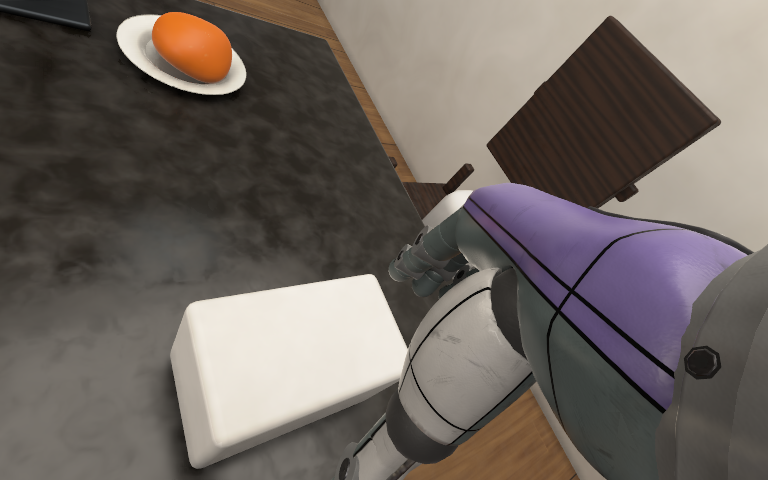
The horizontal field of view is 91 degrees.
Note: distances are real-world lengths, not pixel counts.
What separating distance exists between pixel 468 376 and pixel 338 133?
79.4 centimetres

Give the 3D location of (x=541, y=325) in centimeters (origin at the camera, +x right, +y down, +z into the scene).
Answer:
(2.9, 1.6, 7.0)

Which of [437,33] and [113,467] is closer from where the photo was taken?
[113,467]

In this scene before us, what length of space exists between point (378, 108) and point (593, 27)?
1.350m

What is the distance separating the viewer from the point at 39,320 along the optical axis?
0.387 metres

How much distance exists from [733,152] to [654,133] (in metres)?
0.563

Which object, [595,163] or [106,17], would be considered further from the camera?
[595,163]

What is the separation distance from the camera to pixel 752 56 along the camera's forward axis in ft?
3.803

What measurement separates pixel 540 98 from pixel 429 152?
112.7 centimetres

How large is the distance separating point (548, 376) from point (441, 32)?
2.337 m

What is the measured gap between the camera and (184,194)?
55.2 cm

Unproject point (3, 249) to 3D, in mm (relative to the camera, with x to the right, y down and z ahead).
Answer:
(-404, 10, 405)

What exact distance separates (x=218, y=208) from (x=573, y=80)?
0.966m

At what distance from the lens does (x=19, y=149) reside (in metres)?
0.470

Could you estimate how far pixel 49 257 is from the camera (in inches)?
16.63

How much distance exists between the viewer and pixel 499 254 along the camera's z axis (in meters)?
0.097

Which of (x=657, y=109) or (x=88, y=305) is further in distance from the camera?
(x=657, y=109)

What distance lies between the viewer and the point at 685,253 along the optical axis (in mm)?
61

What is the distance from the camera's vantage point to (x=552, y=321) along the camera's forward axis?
0.067m

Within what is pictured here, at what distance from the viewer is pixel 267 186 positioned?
2.103ft

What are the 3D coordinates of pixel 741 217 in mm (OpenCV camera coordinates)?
(1127, -71, 1203)

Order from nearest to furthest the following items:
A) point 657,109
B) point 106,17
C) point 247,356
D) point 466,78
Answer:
point 247,356
point 106,17
point 657,109
point 466,78

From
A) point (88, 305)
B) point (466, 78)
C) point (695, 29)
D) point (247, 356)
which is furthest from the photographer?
point (466, 78)
